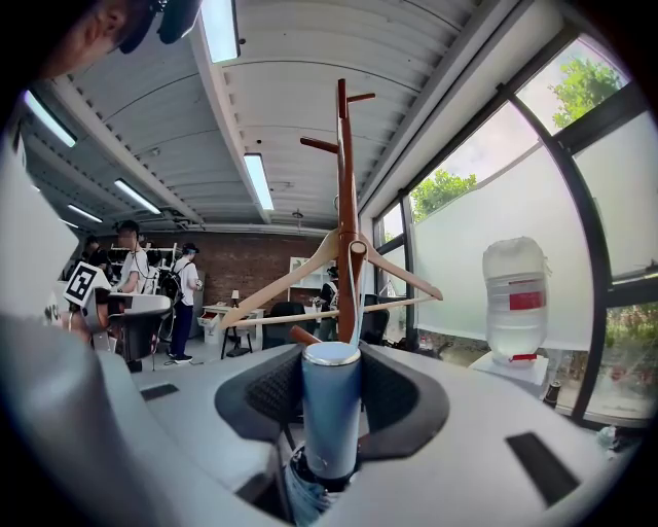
Are the camera and pixel 195,343 less than 5.1 metres apart? True or false?
true
From the camera, how far is pixel 263,170?
1.6 metres
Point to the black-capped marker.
not in the image
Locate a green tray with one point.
green tray not found
Where in the image can you see the coat stand?
346,207
